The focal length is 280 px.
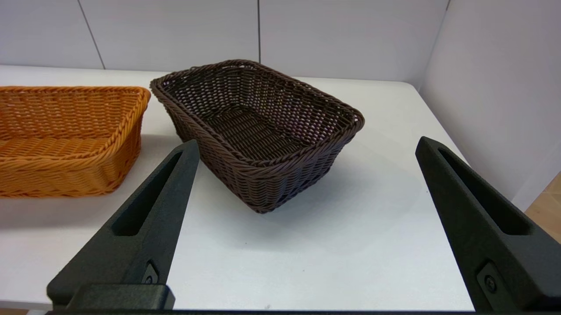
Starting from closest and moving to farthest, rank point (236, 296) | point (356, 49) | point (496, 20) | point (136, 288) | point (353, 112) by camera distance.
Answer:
point (136, 288) < point (236, 296) < point (353, 112) < point (496, 20) < point (356, 49)

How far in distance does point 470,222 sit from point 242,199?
0.312 meters

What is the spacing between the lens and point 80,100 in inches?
18.75

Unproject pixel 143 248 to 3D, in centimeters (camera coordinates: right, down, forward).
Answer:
(-3.7, 2.4, 7.5)

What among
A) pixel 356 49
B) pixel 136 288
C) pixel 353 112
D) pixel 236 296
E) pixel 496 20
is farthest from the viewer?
pixel 356 49

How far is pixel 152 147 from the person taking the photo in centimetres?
50.4

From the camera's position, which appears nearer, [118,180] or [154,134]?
[118,180]

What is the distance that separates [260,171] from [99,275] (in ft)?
0.785

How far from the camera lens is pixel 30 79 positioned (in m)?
0.734

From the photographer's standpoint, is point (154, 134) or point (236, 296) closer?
point (236, 296)

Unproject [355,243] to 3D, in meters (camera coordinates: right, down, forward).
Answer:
(0.091, 0.106, 0.348)

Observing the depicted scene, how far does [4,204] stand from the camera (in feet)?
1.313

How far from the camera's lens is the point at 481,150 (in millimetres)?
514

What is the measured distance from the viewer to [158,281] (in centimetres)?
8.3

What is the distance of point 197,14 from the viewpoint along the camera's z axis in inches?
26.38

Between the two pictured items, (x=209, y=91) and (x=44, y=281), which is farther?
(x=209, y=91)

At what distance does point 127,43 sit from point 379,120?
657mm

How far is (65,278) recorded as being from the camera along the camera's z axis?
0.216ft

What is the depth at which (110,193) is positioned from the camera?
0.415m

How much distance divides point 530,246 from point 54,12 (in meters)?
0.957

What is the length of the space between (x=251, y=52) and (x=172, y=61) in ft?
0.710

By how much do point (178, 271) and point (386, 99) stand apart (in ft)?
1.788

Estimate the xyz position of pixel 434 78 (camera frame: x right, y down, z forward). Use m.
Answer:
(0.370, -0.192, 0.681)
